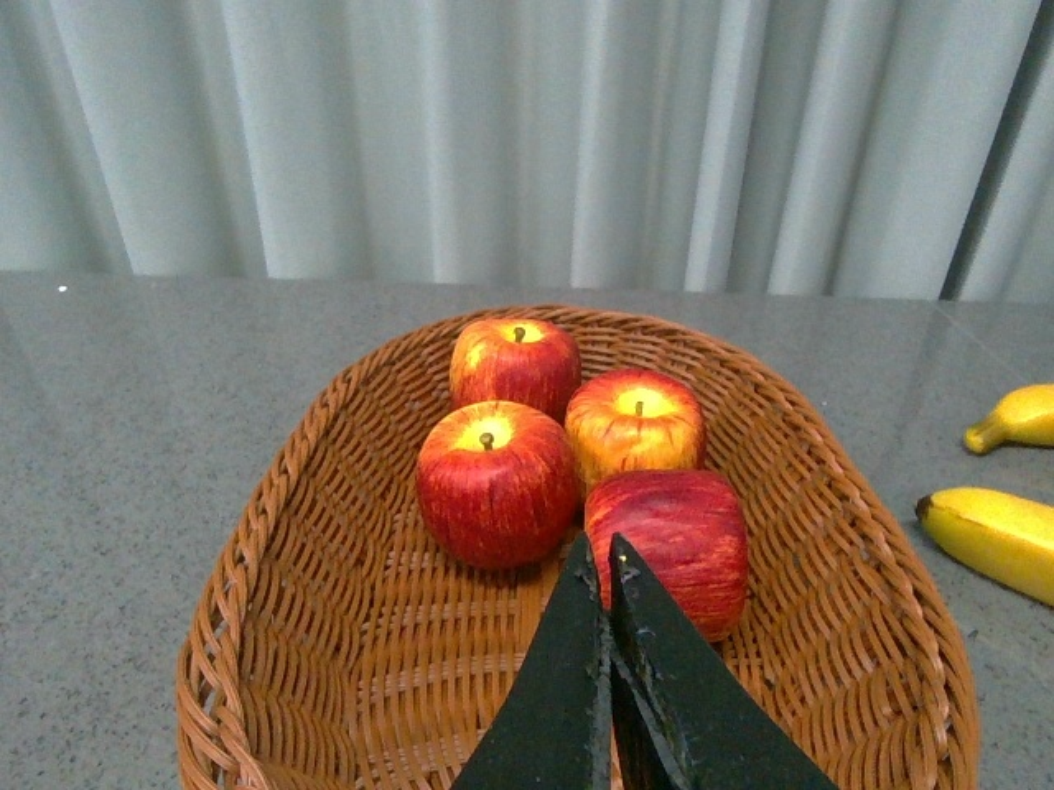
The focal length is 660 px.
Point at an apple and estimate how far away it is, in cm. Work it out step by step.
Pixel: (496, 461)
Edge pixels: (485, 401), (507, 568)
Apparent size = sqrt((507 - 485)^2 + (568 - 401)^2) = 168 px
True size ≈ 7.3 cm
Distance from the camera = focal length * true size / apparent size = 660 * 7.3 / 168 = 28.7 cm
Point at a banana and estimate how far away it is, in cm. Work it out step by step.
Pixel: (997, 534)
Edge pixels: (977, 571), (1012, 494)
Apparent size = sqrt((1012 - 977)^2 + (571 - 494)^2) = 85 px
True size ≈ 4.0 cm
Distance from the camera = focal length * true size / apparent size = 660 * 4.0 / 85 = 31.1 cm
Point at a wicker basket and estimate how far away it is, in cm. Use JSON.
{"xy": [349, 659], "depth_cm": 25.2}
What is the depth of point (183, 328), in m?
0.547
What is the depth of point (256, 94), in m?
0.557
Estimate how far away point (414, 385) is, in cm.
37.3
